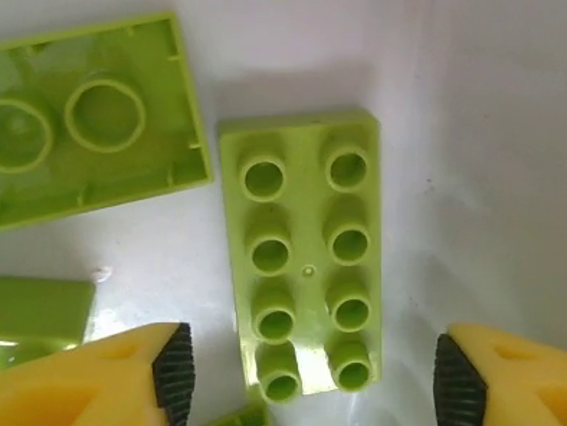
Relative to where the gripper currently aims, the lime green lego at (302,251) lies 0.1 in to the left and 0.0 in up.
Along the gripper's pointing direction, the lime green lego at (302,251) lies ahead of the fingertips by 1.0 in.
